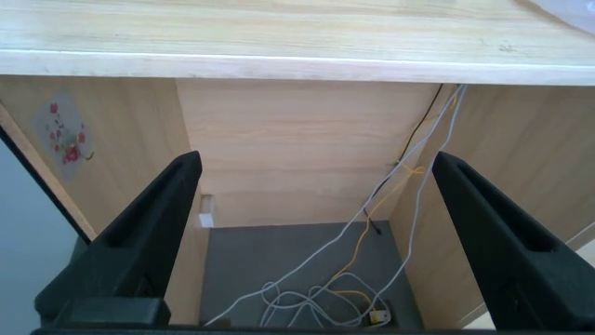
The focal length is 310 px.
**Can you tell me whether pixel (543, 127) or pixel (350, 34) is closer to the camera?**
pixel (350, 34)

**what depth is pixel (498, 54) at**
25.2 cm

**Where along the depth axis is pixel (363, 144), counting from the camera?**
91.4 cm

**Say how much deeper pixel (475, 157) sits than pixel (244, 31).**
50.1 cm

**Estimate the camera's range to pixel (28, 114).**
27.6 cm

